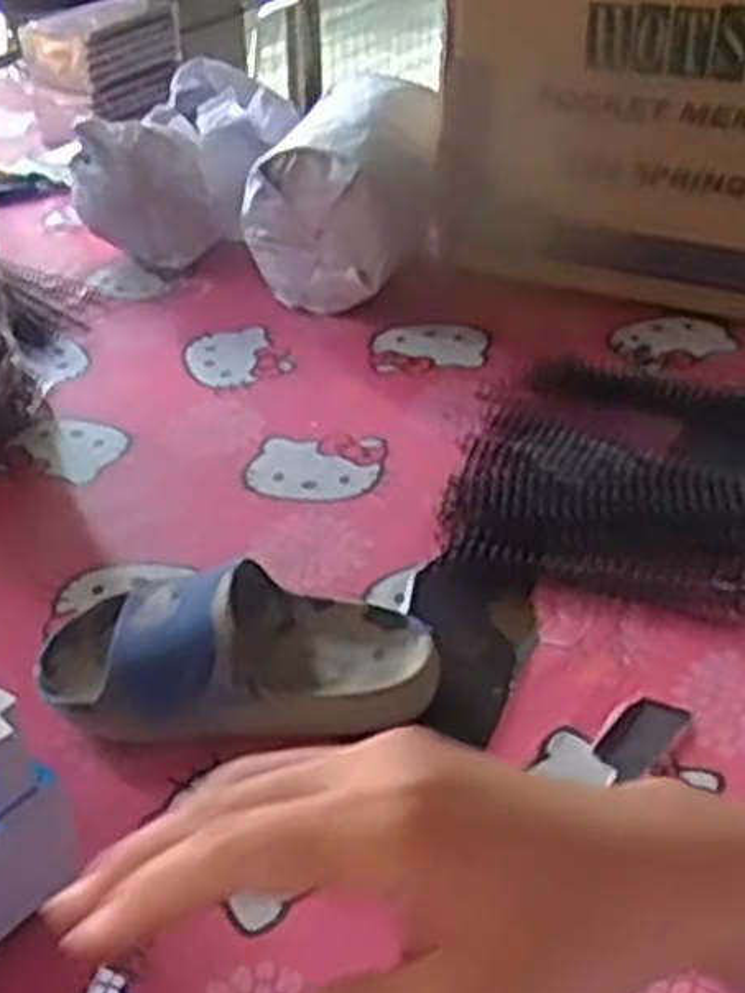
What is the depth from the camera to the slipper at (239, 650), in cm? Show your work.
Edges: (36, 663), (441, 655)
Physical size across the line of sight ≈ 18.4 cm
Apparent size = √((441 − 36)² + (663 − 655)²) = 405 px
Focal length ≈ 1240 px
Distance from the camera = focal length × physical size / apparent size = 1240 × 18.4 / 405 = 56.3 cm
